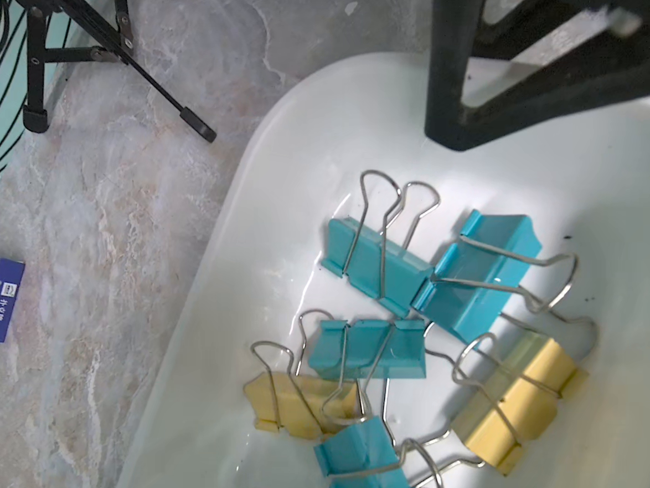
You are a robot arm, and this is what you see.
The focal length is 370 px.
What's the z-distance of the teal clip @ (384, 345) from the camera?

17.1 cm

